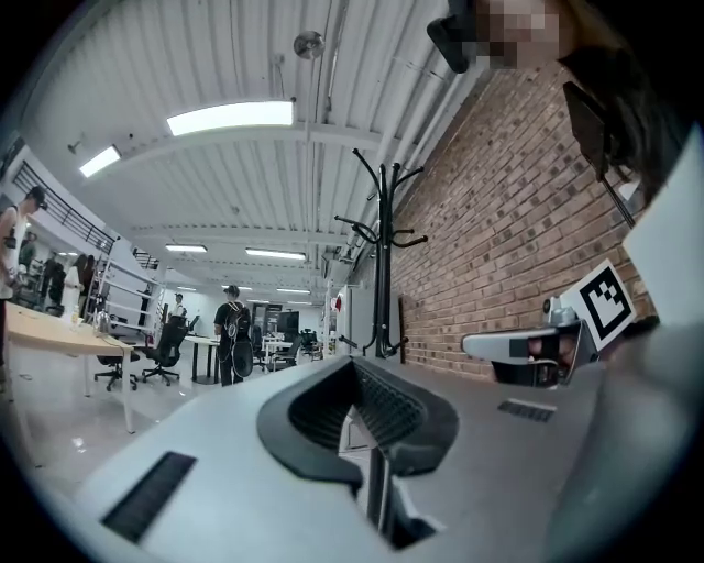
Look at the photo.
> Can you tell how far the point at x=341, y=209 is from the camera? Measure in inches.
98.1 inches
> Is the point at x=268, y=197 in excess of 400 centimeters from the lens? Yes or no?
no
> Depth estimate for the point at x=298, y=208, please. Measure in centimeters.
244.9 centimeters
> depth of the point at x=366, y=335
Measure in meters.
1.437 meters
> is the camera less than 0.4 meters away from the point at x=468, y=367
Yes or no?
no
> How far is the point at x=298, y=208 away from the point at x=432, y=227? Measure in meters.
2.042 meters
